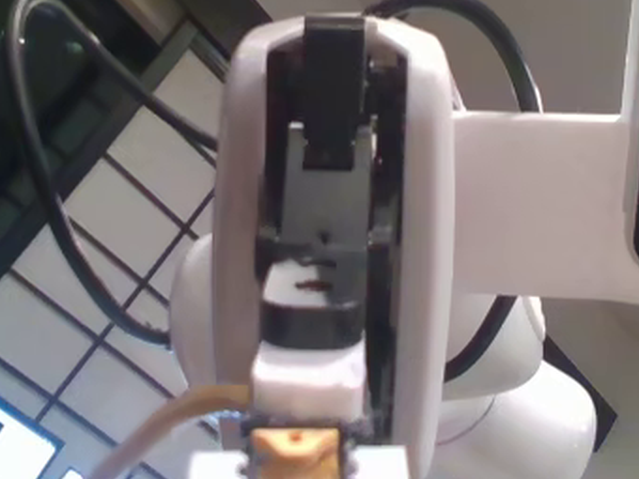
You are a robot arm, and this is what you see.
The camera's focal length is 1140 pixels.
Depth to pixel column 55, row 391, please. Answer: 2524 millimetres.
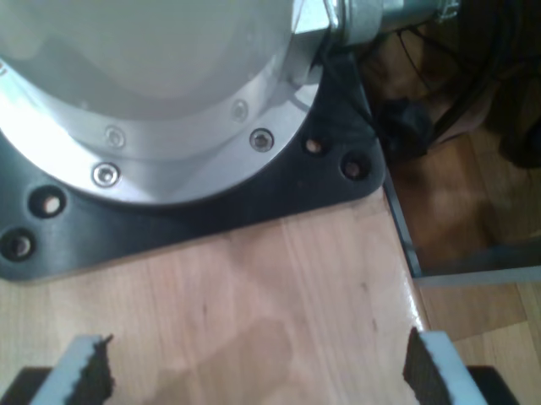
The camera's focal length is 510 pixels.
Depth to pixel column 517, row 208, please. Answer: 995 millimetres.
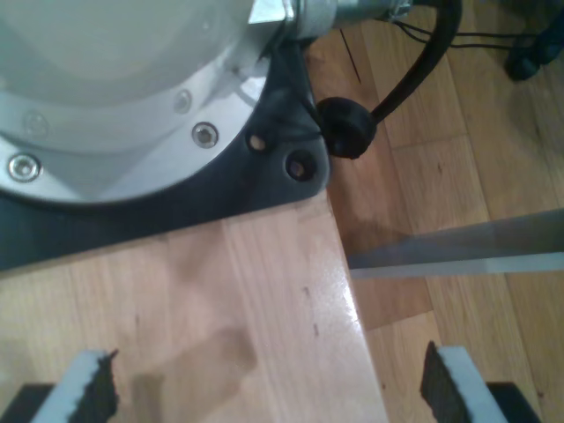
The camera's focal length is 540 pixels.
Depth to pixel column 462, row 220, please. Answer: 1083 millimetres.
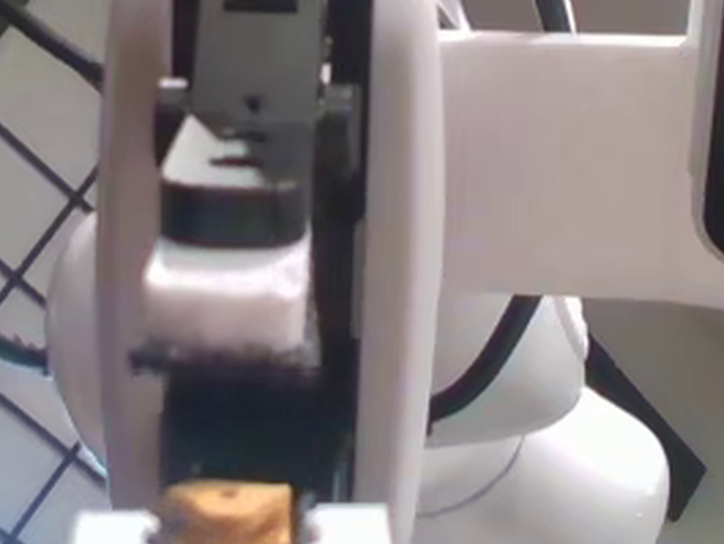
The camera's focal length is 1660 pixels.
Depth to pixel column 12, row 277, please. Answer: 2626 millimetres.
